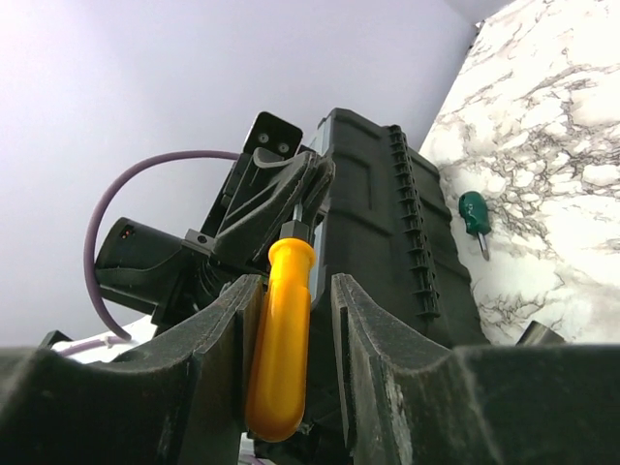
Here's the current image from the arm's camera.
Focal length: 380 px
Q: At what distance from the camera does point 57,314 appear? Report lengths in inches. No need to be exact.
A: I'd say 26 inches.
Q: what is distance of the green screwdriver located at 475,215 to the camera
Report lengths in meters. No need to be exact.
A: The depth is 0.47 meters.
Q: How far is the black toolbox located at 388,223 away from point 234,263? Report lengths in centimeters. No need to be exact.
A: Roughly 25 centimeters.
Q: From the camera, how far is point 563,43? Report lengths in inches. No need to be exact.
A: Close to 20 inches.
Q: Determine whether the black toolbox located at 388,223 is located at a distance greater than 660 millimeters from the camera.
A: No
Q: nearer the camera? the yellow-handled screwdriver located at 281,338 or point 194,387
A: Point 194,387, by the look of it.
